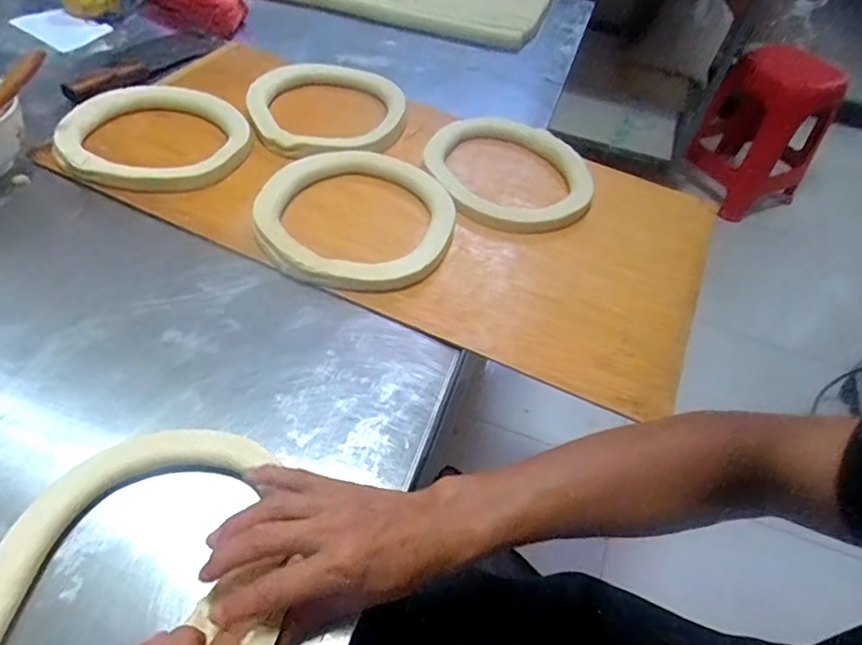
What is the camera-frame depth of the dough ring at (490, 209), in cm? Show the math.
Edge pixels: (422, 151), (592, 198)
Physical span across the view: about 23.1 cm
Span in pixels = sqrt((592 - 422)^2 + (198 - 151)^2) = 176 px
Focal length: about 560 px
Depth = focal length * physical span / span in pixels = 560 * 23.1 / 176 = 73.5 cm
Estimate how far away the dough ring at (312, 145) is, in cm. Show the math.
Edge pixels: (247, 114), (407, 103)
Physical span across the view: about 23.1 cm
Span in pixels = sqrt((407 - 247)^2 + (114 - 103)^2) = 160 px
Depth = focal length * physical span / span in pixels = 560 * 23.1 / 160 = 80.8 cm
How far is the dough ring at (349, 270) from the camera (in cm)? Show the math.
Edge pixels: (252, 221), (455, 221)
Physical span across the view: about 23.8 cm
Span in pixels = 455 - 252 = 203 px
Depth = focal length * physical span / span in pixels = 560 * 23.8 / 203 = 65.7 cm
